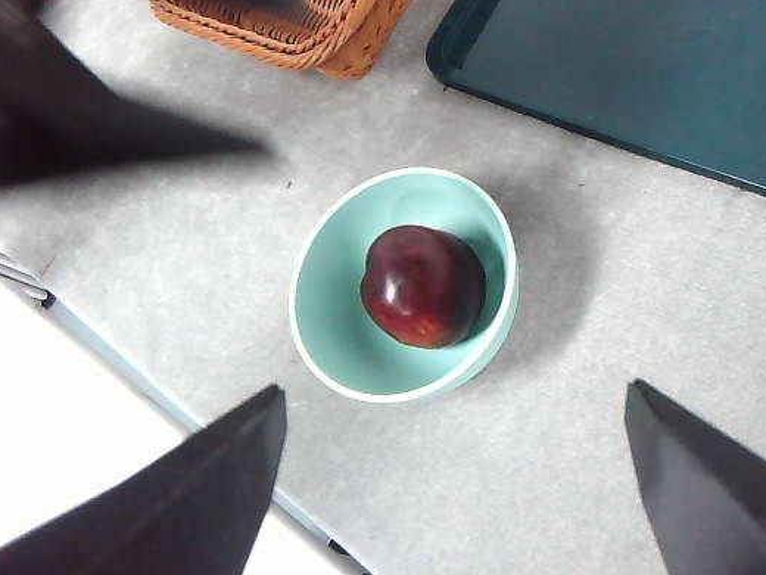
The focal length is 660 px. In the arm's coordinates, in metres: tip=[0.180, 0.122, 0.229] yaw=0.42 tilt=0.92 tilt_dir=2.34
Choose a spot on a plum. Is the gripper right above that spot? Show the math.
Plum: at (422, 285)
Where the gripper would land: (643, 515)
Gap right in the picture: about -0.082 m
Gap up in the picture: about 0.097 m
Picture right, in the arm's axes = (cos(yaw), sin(yaw)) = (cos(0.42), sin(0.42)) = (0.913, 0.408)
Picture up, in the arm's axes = (-sin(yaw), cos(yaw)) = (-0.408, 0.913)
Move = gap right * picture right + gap up * picture up = -0.082 * (0.913, 0.408) + 0.097 * (-0.408, 0.913) = (-0.114, 0.055) m
Target = tip + move = (0.180, 0.122) + (-0.114, 0.055) = (0.066, 0.177) m
Distance to move = sqrt((-0.114)^2 + 0.055^2) = 0.127 m
Lined up (within 0.02 m)? 0.127 >= 0.02, so no
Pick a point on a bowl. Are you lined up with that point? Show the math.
Bowl: at (327, 313)
Where the gripper would land: (643, 515)
Gap right in the picture: about -0.146 m
Gap up in the picture: about 0.098 m
Picture right, in the arm's axes = (cos(yaw), sin(yaw)) = (cos(0.42), sin(0.42)) = (0.913, 0.408)
Picture up, in the arm's axes = (-sin(yaw), cos(yaw)) = (-0.408, 0.913)
Move = gap right * picture right + gap up * picture up = -0.146 * (0.913, 0.408) + 0.098 * (-0.408, 0.913) = (-0.173, 0.030) m
Target = tip + move = (0.180, 0.122) + (-0.173, 0.030) = (0.007, 0.152) m
Distance to move = sqrt((-0.173)^2 + 0.030^2) = 0.176 m
Lined up (within 0.02 m)? 0.176 >= 0.02, so no
